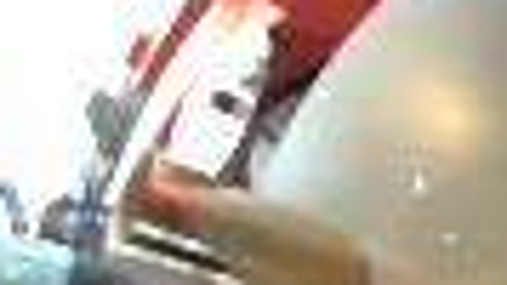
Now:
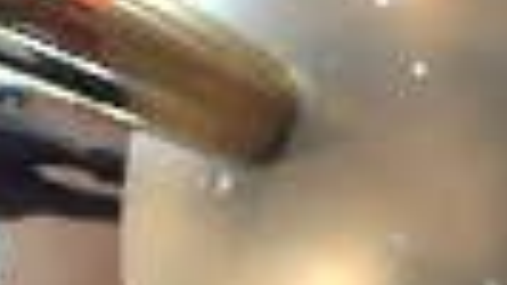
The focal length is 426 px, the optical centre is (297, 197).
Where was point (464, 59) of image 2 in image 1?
[482, 227]
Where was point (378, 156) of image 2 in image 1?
out of view
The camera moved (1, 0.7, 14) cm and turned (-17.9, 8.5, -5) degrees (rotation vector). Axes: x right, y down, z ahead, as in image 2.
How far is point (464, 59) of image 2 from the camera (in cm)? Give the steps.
In image 1: (482, 227)
Lens distortion: too large to triangulate
Depth: about 26.6 cm
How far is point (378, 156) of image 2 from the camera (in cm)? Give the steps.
In image 1: out of view, so can't triangulate
Depth: about 29.6 cm
